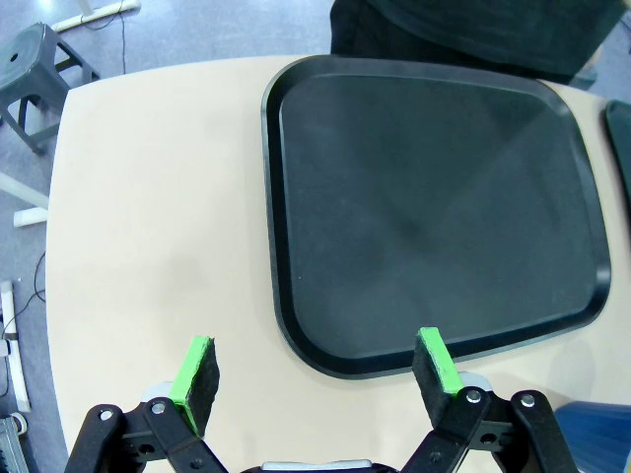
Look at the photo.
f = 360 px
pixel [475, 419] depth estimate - 0.082 meters
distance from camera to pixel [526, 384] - 0.268 meters
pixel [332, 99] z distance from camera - 0.288 meters
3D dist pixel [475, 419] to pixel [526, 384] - 0.252 meters
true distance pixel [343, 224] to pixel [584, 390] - 0.309 meters
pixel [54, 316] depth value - 0.232 meters
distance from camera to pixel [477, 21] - 0.297 meters
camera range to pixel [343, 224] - 0.269 meters
